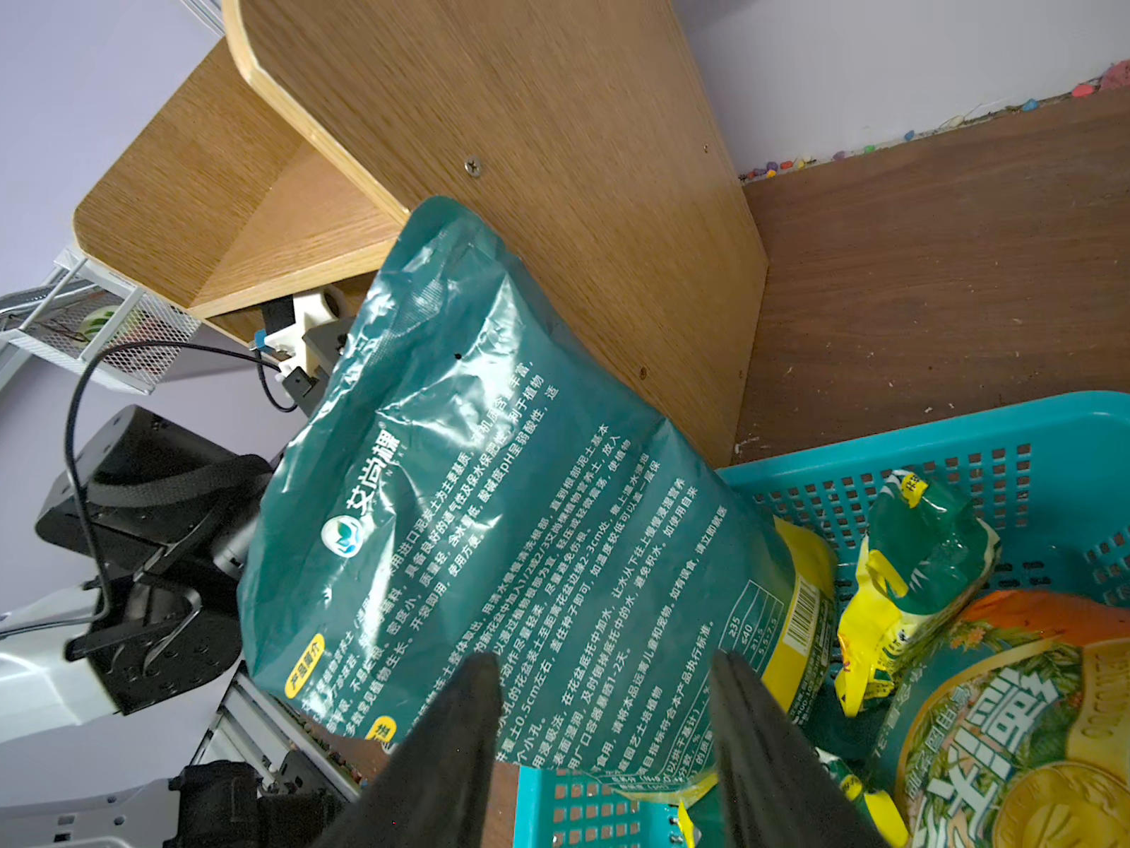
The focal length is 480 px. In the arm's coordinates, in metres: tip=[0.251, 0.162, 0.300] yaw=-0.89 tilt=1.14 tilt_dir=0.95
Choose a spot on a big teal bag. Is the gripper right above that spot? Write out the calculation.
Big teal bag: pixel (492, 507)
Spot straight below the gripper: (830, 744)
Gap right in the picture ≈ -0.077 m
Gap up in the picture ≈ 0.070 m
Picture right, in the arm's axes = (cos(yaw), sin(yaw)) = (cos(-0.89), sin(-0.89)) = (0.629, -0.777)
Picture up, in the arm's axes = (-sin(yaw), cos(yaw)) = (0.777, 0.629)
Move = gap right × picture right + gap up × picture up = -0.077 × (0.629, -0.777) + 0.070 × (0.777, 0.629) = (0.006, 0.104) m
Target = tip + move = (0.251, 0.162) + (0.006, 0.104) = (0.257, 0.266) m
Distance to move = √(0.006² + 0.104²) = 0.104 m
Lined up (within 0.02 m)? 0.104 ≥ 0.02, so no
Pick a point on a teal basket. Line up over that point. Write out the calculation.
Teal basket: pixel (1109, 496)
Spot straight below the gripper: (830, 744)
Gap right in the picture ≈ 0.167 m
Gap up in the picture ≈ 0.095 m
Picture right, in the arm's axes = (cos(yaw), sin(yaw)) = (cos(-0.89), sin(-0.89)) = (0.629, -0.777)
Picture up, in the arm's axes = (-sin(yaw), cos(yaw)) = (0.777, 0.629)
Move = gap right × picture right + gap up × picture up = 0.167 × (0.629, -0.777) + 0.095 × (0.777, 0.629) = (0.179, -0.070) m
Target = tip + move = (0.251, 0.162) + (0.179, -0.070) = (0.430, 0.092) m
Distance to move = √(0.179² + (-0.070)²) = 0.192 m
Lined up before moving (within 0.02 m)? 0.192 ≥ 0.02, so no
